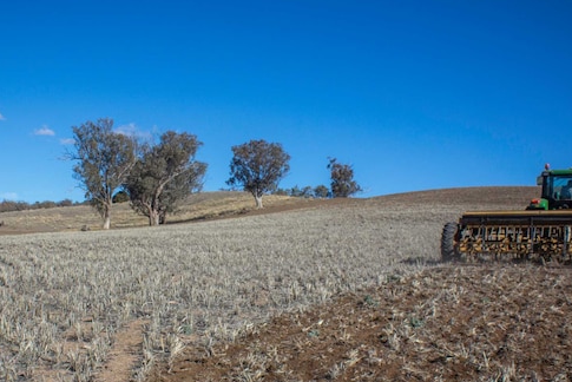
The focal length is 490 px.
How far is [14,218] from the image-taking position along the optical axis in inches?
2540

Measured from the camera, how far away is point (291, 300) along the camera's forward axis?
32.0 ft

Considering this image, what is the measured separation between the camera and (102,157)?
51.4 metres

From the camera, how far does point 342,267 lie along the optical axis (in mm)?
14433

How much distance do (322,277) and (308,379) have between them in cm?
694

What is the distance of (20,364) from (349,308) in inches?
219

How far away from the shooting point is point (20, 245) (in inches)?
896

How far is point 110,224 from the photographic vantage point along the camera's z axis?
5418 centimetres

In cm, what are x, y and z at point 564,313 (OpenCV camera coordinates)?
(455, 208, 898)

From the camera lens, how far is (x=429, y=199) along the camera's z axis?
6087cm

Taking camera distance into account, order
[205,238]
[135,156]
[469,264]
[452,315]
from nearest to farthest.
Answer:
1. [452,315]
2. [469,264]
3. [205,238]
4. [135,156]

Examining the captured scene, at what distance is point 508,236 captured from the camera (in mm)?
15796

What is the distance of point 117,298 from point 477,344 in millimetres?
6466

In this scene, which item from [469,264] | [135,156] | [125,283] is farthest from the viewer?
[135,156]

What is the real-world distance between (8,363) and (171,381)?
7.12 ft

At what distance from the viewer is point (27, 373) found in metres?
5.42

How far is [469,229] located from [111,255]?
1244 cm

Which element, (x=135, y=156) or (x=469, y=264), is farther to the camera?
(x=135, y=156)

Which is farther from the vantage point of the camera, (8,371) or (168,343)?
(168,343)

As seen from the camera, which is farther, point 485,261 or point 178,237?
point 178,237

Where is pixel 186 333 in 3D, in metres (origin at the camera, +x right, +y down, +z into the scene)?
(-1.55, 2.23, 7.40)

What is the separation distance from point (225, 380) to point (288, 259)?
10.7 m

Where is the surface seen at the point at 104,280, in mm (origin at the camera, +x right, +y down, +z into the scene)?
(-4536, 2226, 11609)
